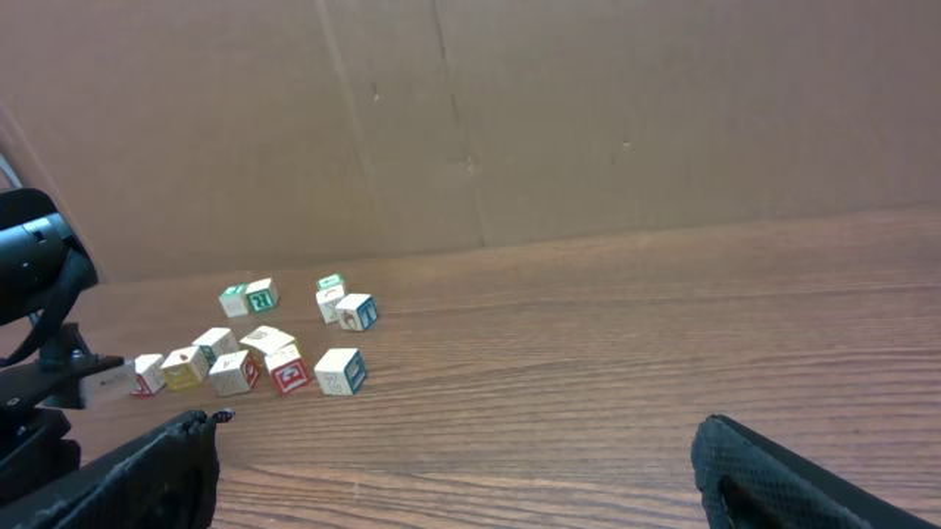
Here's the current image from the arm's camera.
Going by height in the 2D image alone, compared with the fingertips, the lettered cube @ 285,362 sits higher.
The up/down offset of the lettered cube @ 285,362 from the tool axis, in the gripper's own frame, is 19 centimetres down.
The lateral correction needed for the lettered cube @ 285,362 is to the left.
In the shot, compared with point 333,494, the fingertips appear higher.
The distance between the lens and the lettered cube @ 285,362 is 44 centimetres.
